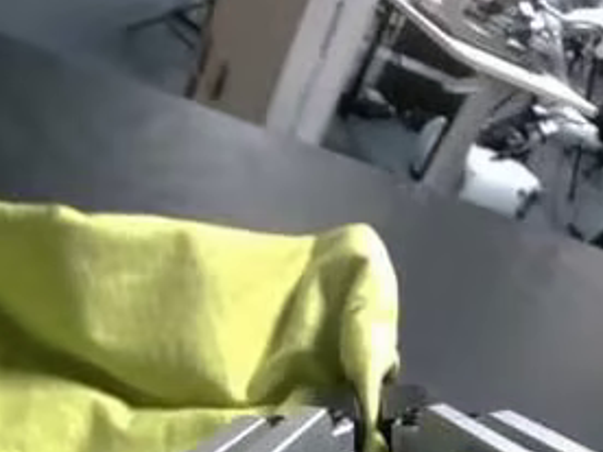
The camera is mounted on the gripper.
Need depth of the spot at pixel (339, 119) from the camera. Reply in plain English. -> About 3.5 metres from the camera.
Now determine: the spot at pixel (202, 263) or the spot at pixel (103, 36), which is farther from the camera? Reply in plain English. -> I think the spot at pixel (103, 36).
how far is it the spot at pixel (348, 437) to the spot at pixel (501, 173)
Reply in plain English. -> Roughly 2.9 metres.
Is the spot at pixel (501, 173) set back farther from the camera than the spot at pixel (348, 437)? -> yes
